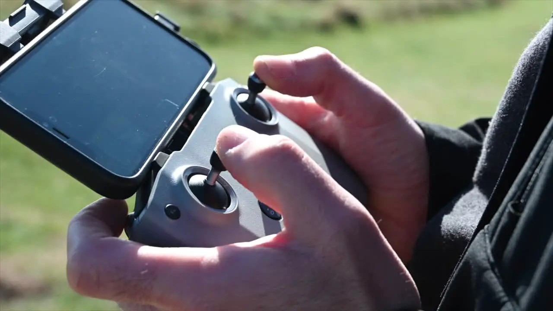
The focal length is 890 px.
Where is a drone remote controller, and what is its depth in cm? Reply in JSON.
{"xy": [210, 187], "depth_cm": 43.0}
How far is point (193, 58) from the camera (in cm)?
52.6
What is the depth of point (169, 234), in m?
0.405
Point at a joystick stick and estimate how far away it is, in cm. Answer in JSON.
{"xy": [211, 185], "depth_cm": 43.0}
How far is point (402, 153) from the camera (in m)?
0.566
